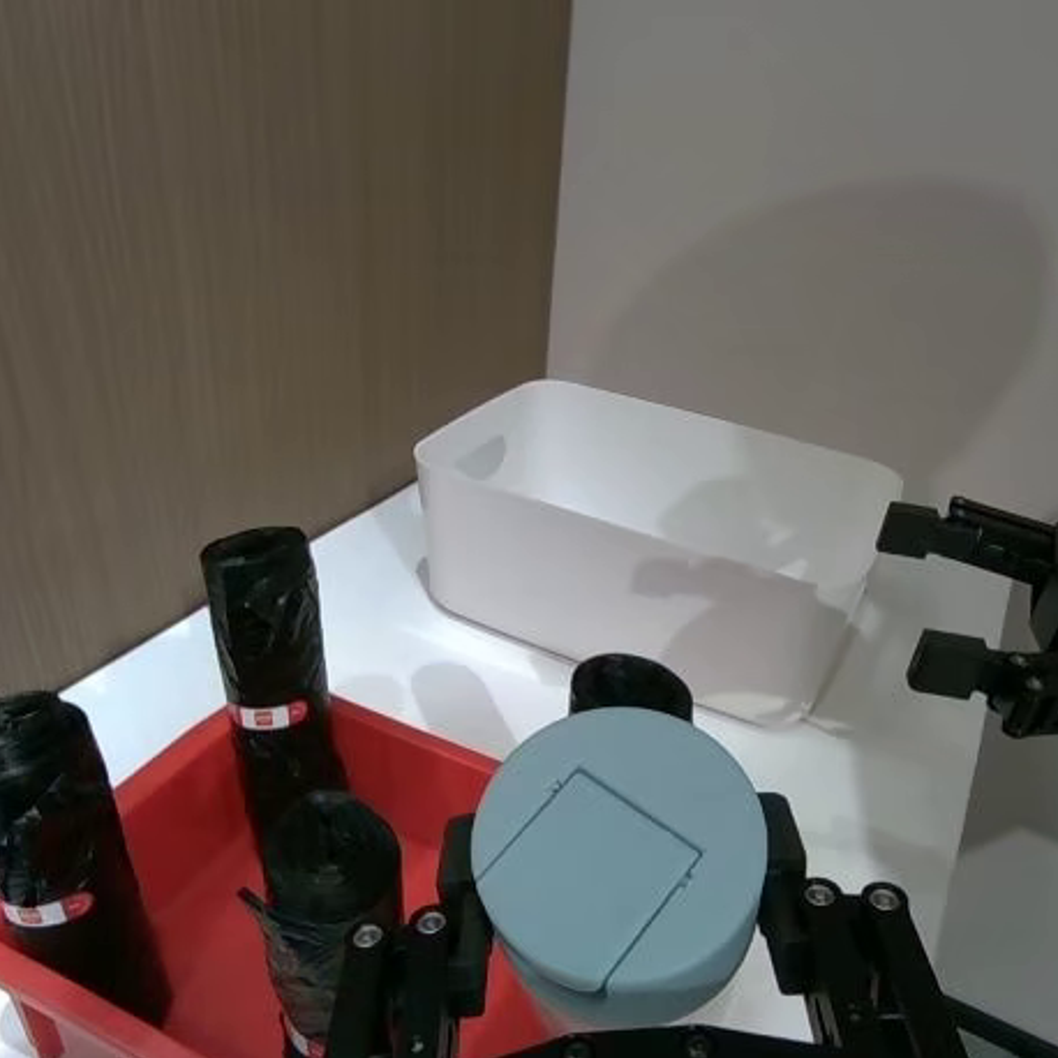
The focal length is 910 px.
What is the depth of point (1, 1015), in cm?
37.1
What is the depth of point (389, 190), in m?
0.67
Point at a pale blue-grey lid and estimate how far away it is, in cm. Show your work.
Location: (613, 867)
Opposite edges: (472, 868), (765, 868)
Span in pixels = 765 - 472 = 293 px
Real span ≈ 5.1 cm
Distance = focal length * real span / span in pixels = 910 * 5.1 / 293 = 15.8 cm
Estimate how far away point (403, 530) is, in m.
0.73
